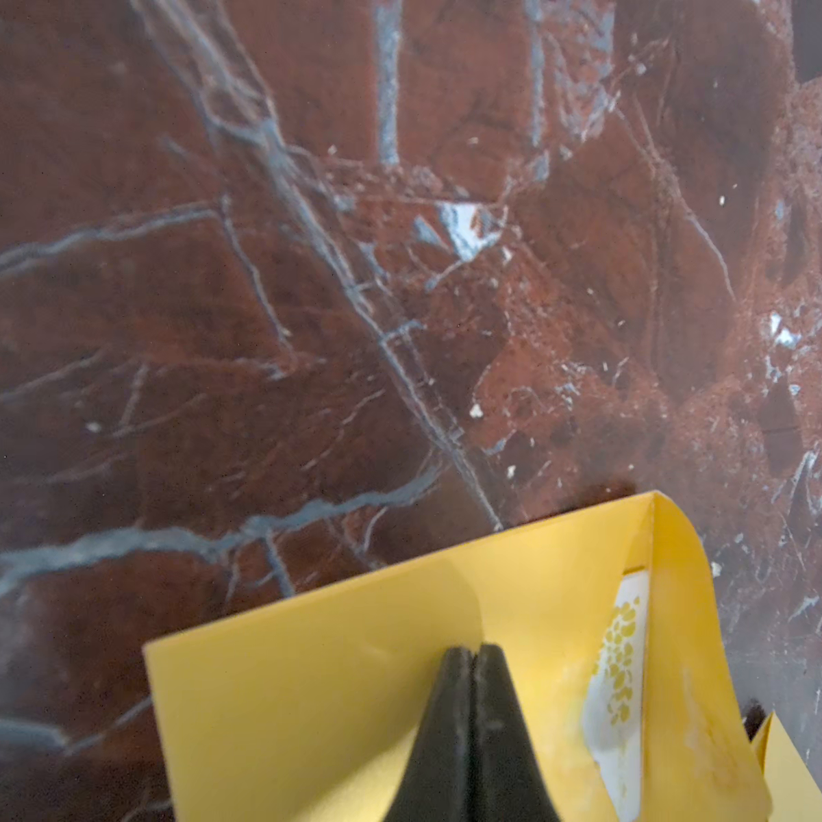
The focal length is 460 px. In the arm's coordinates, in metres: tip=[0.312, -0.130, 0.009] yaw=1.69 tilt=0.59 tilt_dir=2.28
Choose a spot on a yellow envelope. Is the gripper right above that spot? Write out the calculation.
Yellow envelope: at (352, 676)
Where the gripper would land: (461, 656)
Offset right in the image ≈ -0.023 m
Offset up in the image ≈ 0.006 m (as if seen from straight overhead; perspective puts the point's pixel below the landing spot)
Image right, in the arm's axes = (cos(yaw), sin(yaw)) = (cos(1.69), sin(1.69)) = (-0.119, 0.993)
Image up, in the arm's axes = (-sin(yaw), cos(yaw)) = (-0.993, -0.119)
Move = offset right × image right + offset up × image up = -0.023 × (-0.119, 0.993) + 0.006 × (-0.993, -0.119) = (-0.003, -0.024) m
Goal = tip + move = (0.312, -0.130) + (-0.003, -0.024) = (0.309, -0.154) m
Length of the move = √((-0.003)² + (-0.024)²) = 0.024 m
Lined up (within 0.02 m)? 0.024 ≥ 0.02, so no
